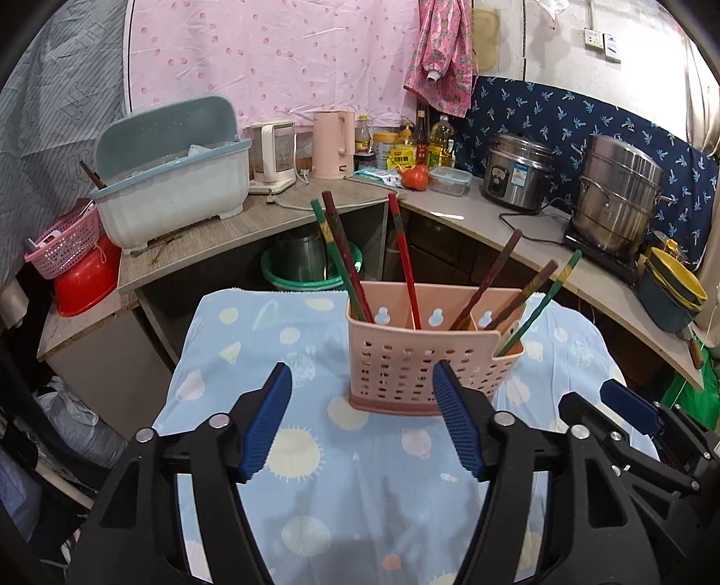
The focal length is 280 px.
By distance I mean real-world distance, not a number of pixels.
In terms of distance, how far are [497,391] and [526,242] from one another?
49.8 centimetres

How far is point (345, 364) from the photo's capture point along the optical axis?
365 mm

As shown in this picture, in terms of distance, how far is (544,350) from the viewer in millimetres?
360

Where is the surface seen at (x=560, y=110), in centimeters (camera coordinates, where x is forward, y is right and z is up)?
(69.4, 78.6, 71.3)

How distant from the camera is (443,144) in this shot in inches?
39.43

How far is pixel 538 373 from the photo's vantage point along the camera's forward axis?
33.9 cm

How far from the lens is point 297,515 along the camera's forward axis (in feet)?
0.679

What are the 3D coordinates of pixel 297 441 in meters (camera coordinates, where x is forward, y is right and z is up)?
(0.274, -0.072, -0.168)

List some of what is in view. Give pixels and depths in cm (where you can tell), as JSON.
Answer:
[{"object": "L-shaped counter", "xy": [455, 211], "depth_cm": 77.9}, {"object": "blue-grey dish drainer", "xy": [176, 179], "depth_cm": 45.9}, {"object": "rice cooker", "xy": [517, 171], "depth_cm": 75.4}, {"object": "steel steamer pot", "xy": [619, 198]}, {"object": "pink perforated utensil basket", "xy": [418, 355], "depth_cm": 24.3}, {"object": "green basin", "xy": [303, 285]}]

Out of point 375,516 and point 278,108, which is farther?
point 278,108

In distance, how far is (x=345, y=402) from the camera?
322 millimetres

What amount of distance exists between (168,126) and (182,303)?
563 millimetres

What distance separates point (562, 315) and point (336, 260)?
1.442 feet

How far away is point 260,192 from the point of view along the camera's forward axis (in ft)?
2.453

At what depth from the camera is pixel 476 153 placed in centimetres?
114.4

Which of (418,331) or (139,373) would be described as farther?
(139,373)

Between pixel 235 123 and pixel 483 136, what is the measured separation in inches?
41.81

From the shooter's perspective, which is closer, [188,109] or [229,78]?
[188,109]
